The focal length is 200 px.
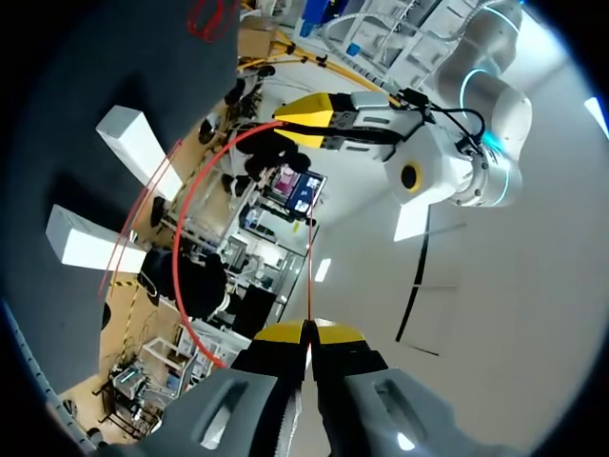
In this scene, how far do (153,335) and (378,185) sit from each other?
464.5cm

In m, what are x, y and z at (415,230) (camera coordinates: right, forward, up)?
(1.293, 2.225, 0.026)

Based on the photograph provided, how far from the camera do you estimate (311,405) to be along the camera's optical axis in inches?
86.03

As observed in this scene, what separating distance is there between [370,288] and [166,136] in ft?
9.023

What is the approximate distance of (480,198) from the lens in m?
0.175

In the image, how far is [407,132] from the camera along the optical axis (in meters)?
0.159

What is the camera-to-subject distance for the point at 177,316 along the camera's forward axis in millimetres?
3096

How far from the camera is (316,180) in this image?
2622 mm

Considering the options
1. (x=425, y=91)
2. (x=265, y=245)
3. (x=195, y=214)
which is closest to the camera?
(x=425, y=91)

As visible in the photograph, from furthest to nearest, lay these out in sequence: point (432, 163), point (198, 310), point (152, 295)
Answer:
point (198, 310)
point (152, 295)
point (432, 163)

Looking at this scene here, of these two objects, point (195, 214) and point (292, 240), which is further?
point (292, 240)

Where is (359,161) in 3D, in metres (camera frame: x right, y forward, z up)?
(0.813, 3.100, 1.181)

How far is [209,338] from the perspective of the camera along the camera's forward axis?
3.636 meters

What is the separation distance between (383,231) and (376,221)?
0.478 metres

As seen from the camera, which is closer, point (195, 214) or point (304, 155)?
point (304, 155)

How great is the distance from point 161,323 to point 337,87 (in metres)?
4.240

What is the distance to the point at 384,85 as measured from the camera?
16.6 cm

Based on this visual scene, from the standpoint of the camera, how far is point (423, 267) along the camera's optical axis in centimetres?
182.3

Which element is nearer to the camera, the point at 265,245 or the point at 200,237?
the point at 200,237

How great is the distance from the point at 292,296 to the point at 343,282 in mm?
3102

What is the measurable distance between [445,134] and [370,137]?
7.7 centimetres

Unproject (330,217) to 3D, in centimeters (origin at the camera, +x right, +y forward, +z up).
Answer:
(58.9, 568.5, 43.9)

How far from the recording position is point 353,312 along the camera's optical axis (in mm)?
2729
